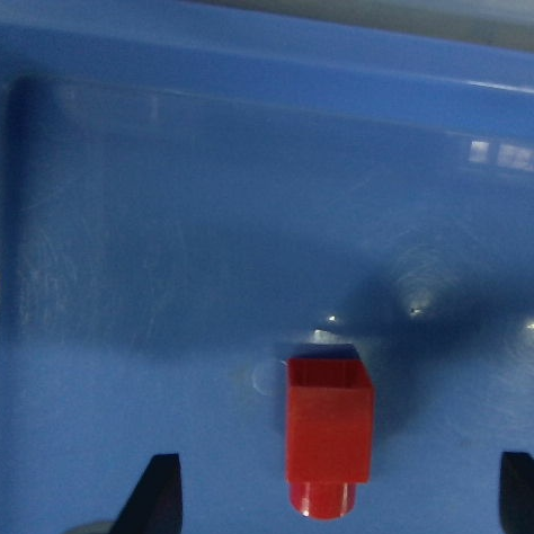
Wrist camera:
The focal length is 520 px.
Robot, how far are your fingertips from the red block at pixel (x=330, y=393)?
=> 32 mm
